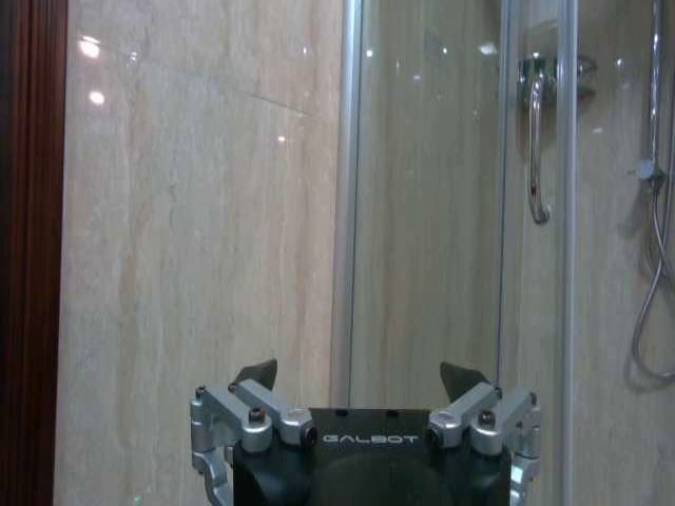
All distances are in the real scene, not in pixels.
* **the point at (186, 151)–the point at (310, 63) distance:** 0.314 m
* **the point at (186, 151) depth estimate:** 0.625 m
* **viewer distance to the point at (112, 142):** 0.562 m
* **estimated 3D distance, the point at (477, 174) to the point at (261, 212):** 0.415 m
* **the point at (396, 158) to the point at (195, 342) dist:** 0.476 m
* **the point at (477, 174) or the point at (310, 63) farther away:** the point at (310, 63)
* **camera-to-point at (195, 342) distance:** 0.638 m
